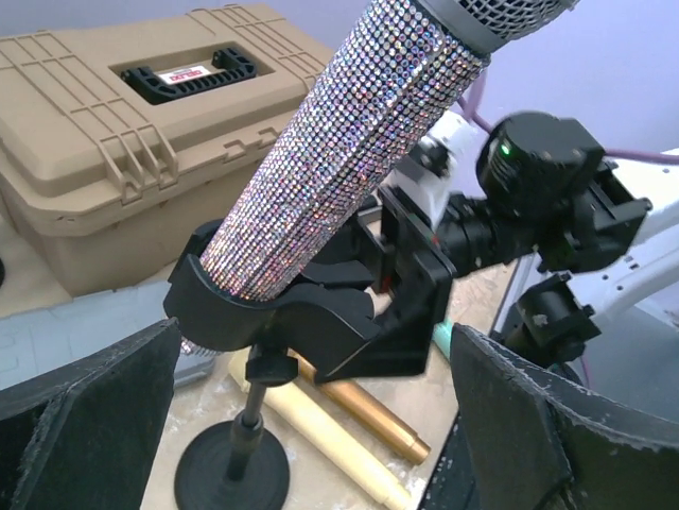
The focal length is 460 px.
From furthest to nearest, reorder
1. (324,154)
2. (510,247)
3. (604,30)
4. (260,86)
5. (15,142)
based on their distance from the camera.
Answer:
(604,30), (260,86), (15,142), (510,247), (324,154)

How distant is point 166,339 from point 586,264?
13.16 inches

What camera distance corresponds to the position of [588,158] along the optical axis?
29.6 cm

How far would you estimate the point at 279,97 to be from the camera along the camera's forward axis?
0.53m

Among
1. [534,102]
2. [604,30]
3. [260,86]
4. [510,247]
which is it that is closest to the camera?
[510,247]

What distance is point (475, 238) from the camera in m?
0.33

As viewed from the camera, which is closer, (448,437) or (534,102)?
(448,437)

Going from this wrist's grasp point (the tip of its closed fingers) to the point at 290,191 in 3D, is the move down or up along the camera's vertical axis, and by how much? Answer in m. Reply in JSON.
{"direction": "up", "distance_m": 0.047}

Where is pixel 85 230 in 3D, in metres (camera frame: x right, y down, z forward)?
(-0.222, -0.022, 0.395)

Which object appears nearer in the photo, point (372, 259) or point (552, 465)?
point (552, 465)

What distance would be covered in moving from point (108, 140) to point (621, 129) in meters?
0.69

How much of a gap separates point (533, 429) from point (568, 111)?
733 millimetres

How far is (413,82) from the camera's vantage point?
0.13 m

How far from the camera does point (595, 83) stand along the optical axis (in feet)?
2.16

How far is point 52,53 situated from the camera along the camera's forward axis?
451 mm

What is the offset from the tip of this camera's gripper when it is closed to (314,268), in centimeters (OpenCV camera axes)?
(-0.5, -1.9, 7.9)

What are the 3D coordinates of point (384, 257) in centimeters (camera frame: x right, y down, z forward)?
(3.4, 0.2, 34.8)

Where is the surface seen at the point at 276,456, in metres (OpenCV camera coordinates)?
(-0.063, 0.201, 0.453)

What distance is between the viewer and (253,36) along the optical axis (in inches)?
23.17

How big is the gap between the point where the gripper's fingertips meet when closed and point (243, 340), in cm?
6.9

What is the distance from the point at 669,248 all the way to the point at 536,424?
481 millimetres

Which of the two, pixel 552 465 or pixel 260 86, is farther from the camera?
pixel 260 86

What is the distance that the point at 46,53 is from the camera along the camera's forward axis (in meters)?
0.45

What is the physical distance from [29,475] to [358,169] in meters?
0.11

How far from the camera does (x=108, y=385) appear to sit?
9.9 centimetres

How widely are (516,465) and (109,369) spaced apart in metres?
0.09

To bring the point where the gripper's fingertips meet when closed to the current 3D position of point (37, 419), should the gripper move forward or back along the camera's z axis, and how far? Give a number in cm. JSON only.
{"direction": "back", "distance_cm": 7.2}
